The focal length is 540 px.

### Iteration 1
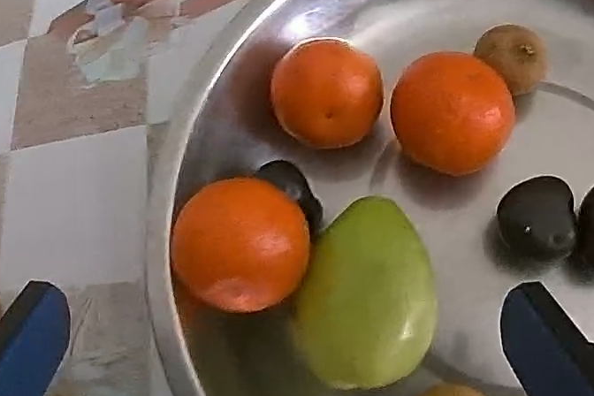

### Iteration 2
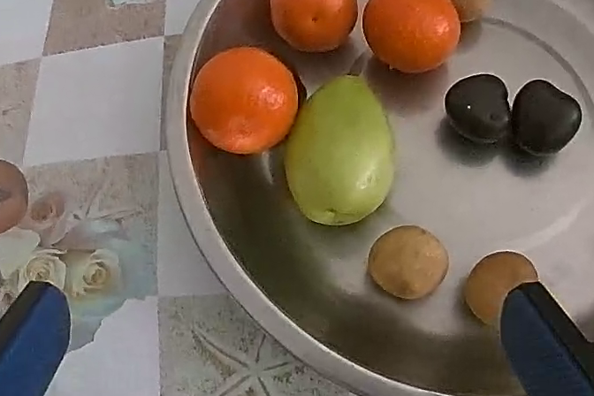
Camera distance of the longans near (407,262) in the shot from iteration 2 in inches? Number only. 6.7
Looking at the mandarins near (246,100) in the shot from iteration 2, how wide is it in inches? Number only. 1.5
